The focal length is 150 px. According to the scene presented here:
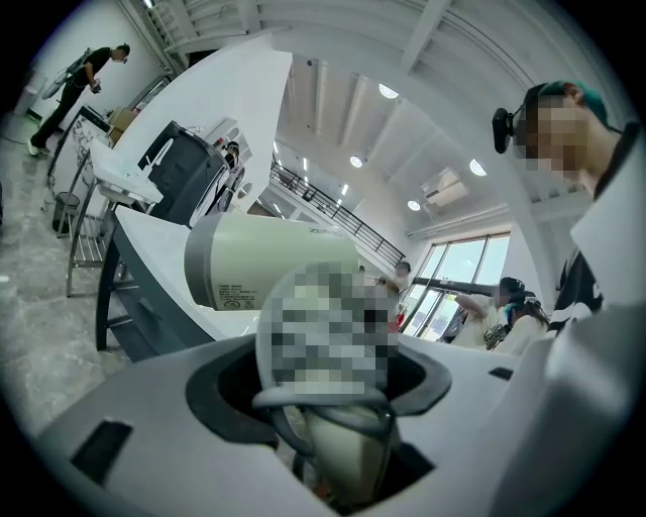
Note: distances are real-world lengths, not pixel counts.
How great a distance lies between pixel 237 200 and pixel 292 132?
207.07 inches

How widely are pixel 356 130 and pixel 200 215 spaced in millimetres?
6526

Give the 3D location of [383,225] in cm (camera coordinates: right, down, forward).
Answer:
(286.8, -150.4, 679.8)

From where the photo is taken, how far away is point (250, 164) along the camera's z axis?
3.044 metres

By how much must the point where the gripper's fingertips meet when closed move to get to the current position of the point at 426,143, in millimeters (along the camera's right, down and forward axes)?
(3359, -3729, 3546)

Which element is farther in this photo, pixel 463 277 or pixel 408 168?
pixel 408 168

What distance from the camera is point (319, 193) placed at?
705.0 centimetres

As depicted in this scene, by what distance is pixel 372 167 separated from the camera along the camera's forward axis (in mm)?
6053

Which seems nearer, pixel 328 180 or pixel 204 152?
pixel 204 152

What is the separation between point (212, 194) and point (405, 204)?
7.278m

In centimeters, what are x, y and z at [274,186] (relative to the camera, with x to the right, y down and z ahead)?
(-212.9, -317.1, 623.8)

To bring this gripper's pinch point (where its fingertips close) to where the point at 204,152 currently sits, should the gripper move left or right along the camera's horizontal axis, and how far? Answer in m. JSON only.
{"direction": "left", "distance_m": 1.056}

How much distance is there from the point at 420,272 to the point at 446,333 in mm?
5325

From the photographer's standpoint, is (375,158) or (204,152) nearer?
(204,152)

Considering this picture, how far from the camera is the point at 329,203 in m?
6.818

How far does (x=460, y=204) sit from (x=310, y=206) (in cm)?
574.5

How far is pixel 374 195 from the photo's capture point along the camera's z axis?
6.703 meters

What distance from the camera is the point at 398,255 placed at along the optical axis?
6.686m

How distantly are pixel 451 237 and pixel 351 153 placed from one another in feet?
18.312

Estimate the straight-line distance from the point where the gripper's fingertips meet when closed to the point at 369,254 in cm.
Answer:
664.5

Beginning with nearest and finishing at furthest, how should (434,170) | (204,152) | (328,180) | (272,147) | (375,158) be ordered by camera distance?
1. (204,152)
2. (272,147)
3. (434,170)
4. (375,158)
5. (328,180)

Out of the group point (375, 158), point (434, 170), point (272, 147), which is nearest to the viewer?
point (272, 147)

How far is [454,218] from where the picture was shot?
13.637ft

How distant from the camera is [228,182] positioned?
1.832 m

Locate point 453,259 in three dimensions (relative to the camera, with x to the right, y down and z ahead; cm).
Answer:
(445.2, 4.8, 421.4)

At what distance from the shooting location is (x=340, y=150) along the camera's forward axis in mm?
6331

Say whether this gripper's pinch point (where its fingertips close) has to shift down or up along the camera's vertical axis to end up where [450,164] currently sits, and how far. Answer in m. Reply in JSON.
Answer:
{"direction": "up", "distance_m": 3.086}
